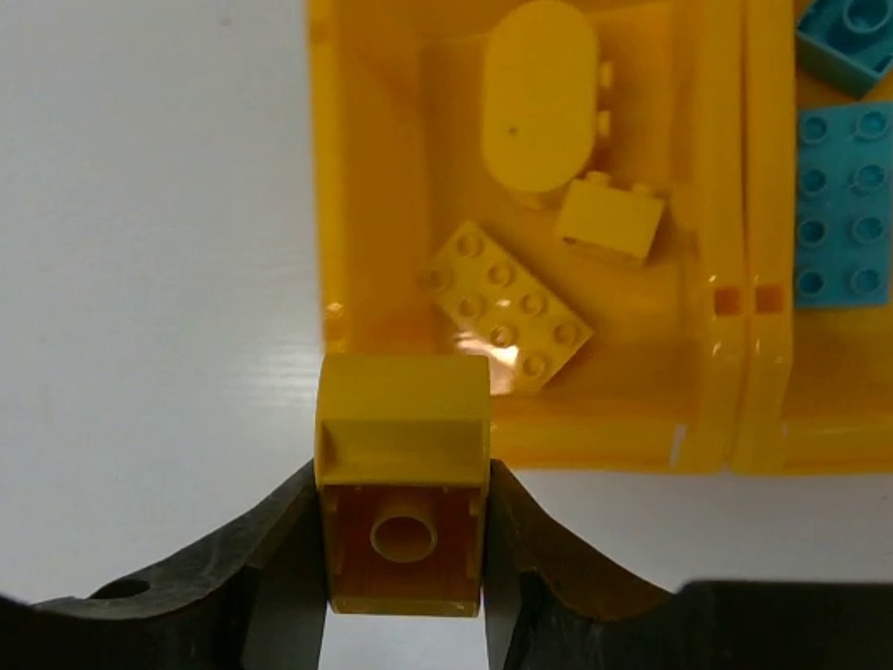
the yellow eight-stud plate located at (509,304) real width - 2.9 cm
the small yellow block located at (613,218) est. width - 2.0 cm
est. distance the yellow eight-stud plate located at (509,304) to the yellow square brick located at (403,502) - 13.0 cm
depth at the yellow square brick located at (403,502) - 12.2 cm
the yellow eight-stud plate located at (509,304) length estimate - 6.2 cm
the small yellow block located at (613,218) z-depth - 21.3 cm
the small yellow block located at (613,218) actual length - 3.1 cm
measured distance the teal eight-stud plate located at (844,203) to the bright-yellow tray located at (616,444) - 10.4 cm
